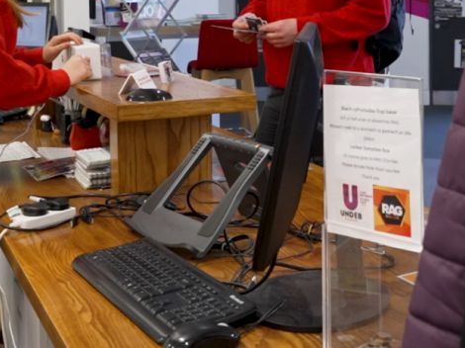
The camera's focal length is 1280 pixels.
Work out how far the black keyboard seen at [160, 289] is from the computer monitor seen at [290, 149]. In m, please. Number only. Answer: 0.29
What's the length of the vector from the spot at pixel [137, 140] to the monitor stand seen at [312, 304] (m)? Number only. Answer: 0.88
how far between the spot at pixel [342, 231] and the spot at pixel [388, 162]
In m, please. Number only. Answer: 0.12
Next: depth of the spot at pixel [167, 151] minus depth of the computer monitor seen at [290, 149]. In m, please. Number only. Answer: 0.84
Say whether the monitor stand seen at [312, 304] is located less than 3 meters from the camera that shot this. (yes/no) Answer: Yes.
